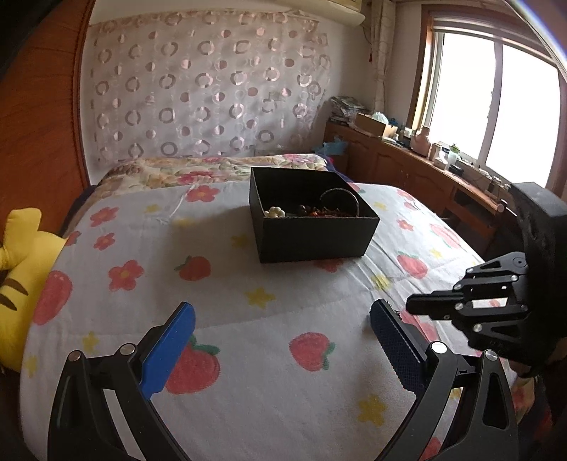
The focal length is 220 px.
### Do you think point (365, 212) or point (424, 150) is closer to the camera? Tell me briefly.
It looks like point (365, 212) is nearer.

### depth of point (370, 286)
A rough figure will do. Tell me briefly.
0.21 m from the camera.

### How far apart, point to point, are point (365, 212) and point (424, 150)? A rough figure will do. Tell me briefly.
I'd say 1.59 m.

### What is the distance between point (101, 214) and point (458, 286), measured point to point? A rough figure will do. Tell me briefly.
Looks like 0.46 m.

